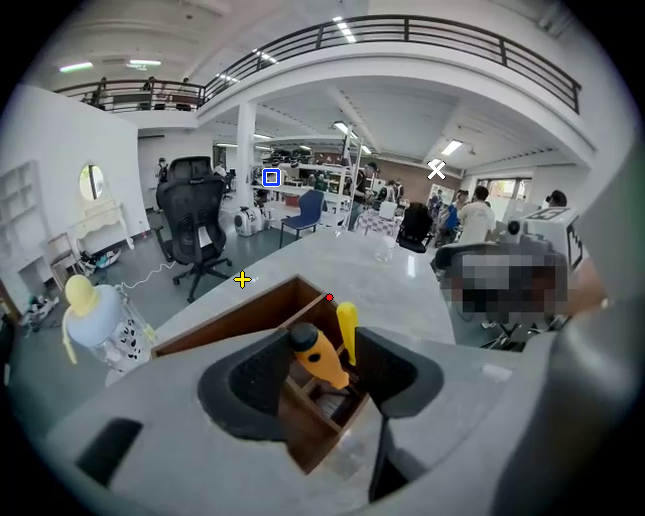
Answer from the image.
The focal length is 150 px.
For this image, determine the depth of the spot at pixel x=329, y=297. 0.19m
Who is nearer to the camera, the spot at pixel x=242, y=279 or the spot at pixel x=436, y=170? the spot at pixel x=242, y=279
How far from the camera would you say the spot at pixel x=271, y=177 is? 2.74m
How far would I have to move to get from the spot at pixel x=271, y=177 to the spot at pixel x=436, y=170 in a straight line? 5.27m
